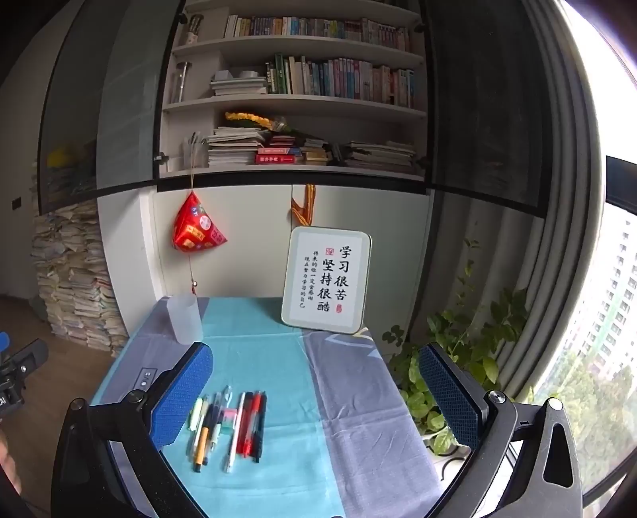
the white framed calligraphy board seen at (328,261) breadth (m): 0.190
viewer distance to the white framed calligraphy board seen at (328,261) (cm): 56.7
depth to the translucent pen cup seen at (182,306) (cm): 48.8
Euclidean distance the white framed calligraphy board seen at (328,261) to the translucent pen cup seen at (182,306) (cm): 35.2
